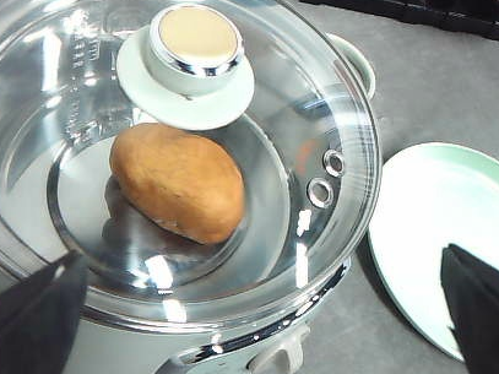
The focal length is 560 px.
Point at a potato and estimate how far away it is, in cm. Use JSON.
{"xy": [175, 174], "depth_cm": 32.9}
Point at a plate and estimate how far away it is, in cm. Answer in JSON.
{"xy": [445, 195], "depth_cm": 52.0}
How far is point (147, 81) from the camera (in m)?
0.272
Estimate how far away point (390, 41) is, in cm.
63.2
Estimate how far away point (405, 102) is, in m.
0.582
